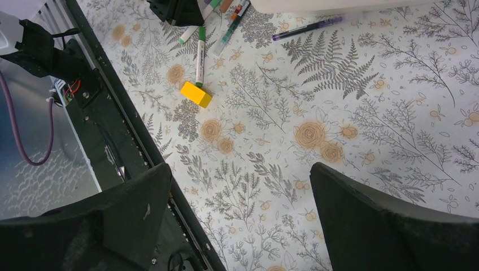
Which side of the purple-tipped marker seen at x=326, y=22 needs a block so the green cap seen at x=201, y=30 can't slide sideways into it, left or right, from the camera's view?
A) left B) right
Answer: A
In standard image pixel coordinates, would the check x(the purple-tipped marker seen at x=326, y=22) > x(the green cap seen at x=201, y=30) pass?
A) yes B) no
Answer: A
